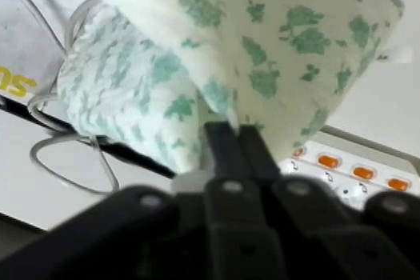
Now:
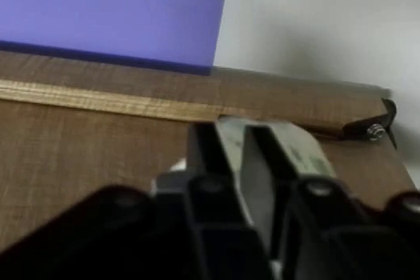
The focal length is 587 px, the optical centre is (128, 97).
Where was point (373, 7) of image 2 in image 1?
out of view
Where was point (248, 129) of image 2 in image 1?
on the gripper
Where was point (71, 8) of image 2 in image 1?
out of view
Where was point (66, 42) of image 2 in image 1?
out of view
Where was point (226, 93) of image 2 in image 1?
out of view
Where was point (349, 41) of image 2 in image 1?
out of view
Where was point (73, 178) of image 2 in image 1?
out of view
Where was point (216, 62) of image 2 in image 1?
out of view
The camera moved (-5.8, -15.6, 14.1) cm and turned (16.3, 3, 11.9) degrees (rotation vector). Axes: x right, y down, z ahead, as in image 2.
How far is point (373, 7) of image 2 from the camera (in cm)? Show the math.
In image 1: out of view, so can't triangulate
Depth by eye ≈ 41.7 cm
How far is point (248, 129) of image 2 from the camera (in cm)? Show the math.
In image 1: it moves with the camera, so can't triangulate
Depth by eye ≈ 16.6 cm
